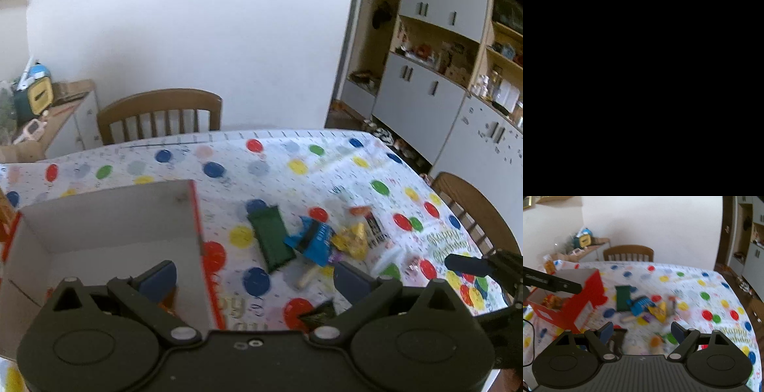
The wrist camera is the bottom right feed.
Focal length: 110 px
[request] how far away is the orange bag @ (549, 266) from pixel (692, 294)
Report lengths in millimetres. Roughly is fine.
[reply] 711 millimeters
[request] So how far away from us is pixel (654, 241) in this picture, in millimetres? Roughly is fine.
[reply] 1103 millimeters
[request] depth of pixel (692, 294)
Report lengths in millimetres. Roughly is fine.
[reply] 400 millimeters
[request] Give the 3D distance separating the green packet @ (623, 298) and pixel (676, 269). Report lengths in millimetres. Roughly is fine.
[reply] 341 millimeters
